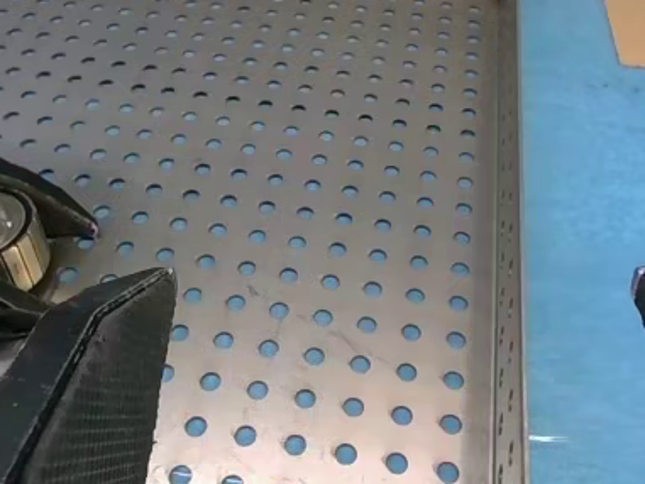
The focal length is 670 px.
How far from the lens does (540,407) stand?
220mm

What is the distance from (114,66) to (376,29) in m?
0.134

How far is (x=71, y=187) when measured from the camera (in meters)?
0.272

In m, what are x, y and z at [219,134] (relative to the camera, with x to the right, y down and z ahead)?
(-0.045, -0.047, 0.292)

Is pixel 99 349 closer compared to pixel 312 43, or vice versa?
pixel 99 349

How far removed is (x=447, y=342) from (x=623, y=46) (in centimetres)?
20.9

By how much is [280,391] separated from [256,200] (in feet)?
0.274

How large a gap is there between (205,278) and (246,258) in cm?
1.7

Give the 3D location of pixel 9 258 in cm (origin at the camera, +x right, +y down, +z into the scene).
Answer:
(-10.5, 0.5, 22.4)

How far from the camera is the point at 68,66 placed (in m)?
0.319

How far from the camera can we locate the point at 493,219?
0.855 feet

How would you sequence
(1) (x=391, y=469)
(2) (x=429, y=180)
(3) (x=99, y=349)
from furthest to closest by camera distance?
(2) (x=429, y=180), (1) (x=391, y=469), (3) (x=99, y=349)

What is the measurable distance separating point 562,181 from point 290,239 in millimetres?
119

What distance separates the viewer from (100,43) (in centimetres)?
33.3

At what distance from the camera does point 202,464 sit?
0.204 metres

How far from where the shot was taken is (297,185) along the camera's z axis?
0.276m

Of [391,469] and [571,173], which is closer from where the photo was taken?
[391,469]

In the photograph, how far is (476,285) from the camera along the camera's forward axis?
0.242 m

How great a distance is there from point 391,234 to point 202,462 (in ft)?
0.361

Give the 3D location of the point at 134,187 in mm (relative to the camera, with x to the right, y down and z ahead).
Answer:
(-77, -23, 272)

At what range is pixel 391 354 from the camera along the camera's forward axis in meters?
0.229

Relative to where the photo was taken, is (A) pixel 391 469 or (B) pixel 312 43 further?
(B) pixel 312 43

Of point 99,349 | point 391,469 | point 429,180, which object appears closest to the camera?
point 99,349
